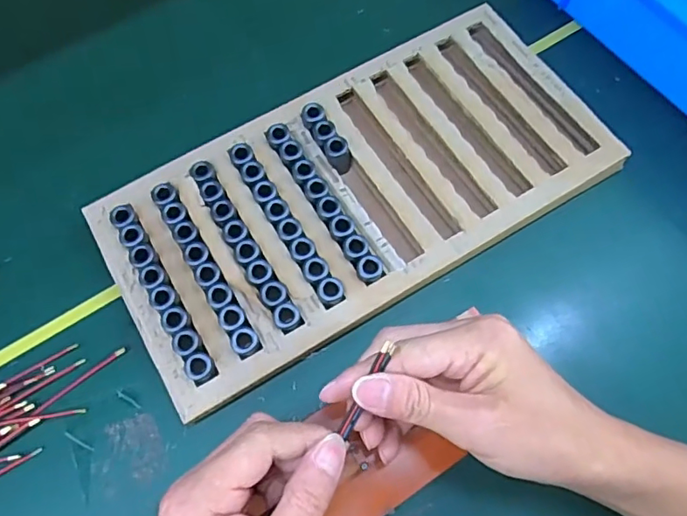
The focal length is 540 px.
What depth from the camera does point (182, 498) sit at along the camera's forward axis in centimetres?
25.2

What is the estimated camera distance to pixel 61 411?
1.170 feet

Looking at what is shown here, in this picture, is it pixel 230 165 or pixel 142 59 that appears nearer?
pixel 230 165

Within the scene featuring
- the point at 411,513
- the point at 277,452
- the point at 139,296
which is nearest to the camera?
the point at 277,452

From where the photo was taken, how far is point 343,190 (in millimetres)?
393

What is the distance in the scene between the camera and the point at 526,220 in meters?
0.376

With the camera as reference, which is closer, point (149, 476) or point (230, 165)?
point (149, 476)

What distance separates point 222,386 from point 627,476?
0.227m

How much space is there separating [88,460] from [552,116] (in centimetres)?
40.2

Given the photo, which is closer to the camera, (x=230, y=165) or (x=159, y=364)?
(x=159, y=364)

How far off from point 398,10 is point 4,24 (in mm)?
461

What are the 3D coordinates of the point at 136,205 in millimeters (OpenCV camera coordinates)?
(-148, -38, 388)

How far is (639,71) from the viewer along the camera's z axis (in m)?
0.432

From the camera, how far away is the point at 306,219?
1.248 ft

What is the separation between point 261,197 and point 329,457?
0.184m

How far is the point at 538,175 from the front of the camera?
0.389 metres

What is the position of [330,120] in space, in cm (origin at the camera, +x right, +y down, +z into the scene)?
(-1.0, -10.3, 40.5)

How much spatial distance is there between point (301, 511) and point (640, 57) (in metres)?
0.409

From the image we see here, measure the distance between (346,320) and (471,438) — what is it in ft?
0.388

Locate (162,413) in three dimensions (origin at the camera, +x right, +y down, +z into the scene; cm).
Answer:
(-11.9, 10.2, 35.7)

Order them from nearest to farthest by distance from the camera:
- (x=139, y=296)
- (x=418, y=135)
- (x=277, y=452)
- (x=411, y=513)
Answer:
(x=277, y=452)
(x=411, y=513)
(x=139, y=296)
(x=418, y=135)

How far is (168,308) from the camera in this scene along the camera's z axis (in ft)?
1.146

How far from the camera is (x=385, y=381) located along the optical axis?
0.273 meters
